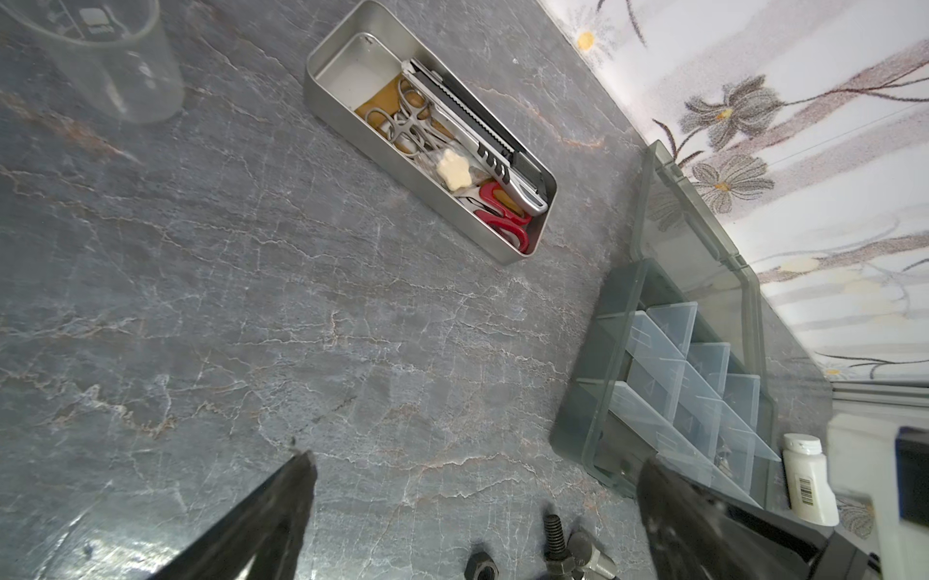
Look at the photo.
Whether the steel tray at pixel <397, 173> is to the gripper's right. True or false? false
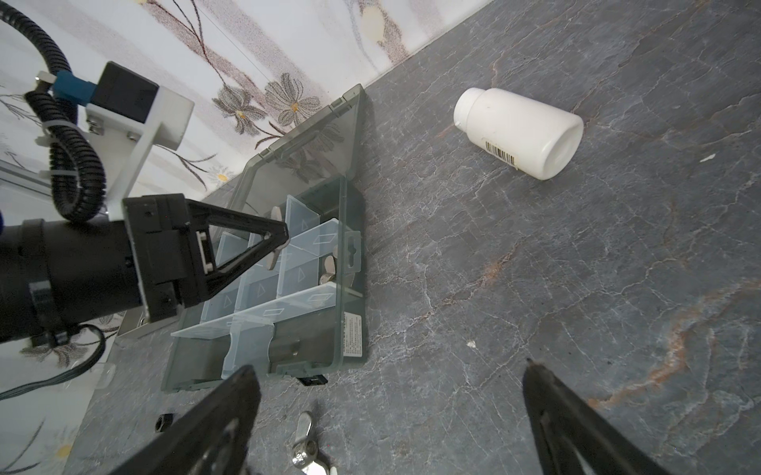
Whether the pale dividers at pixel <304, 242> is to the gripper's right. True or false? false
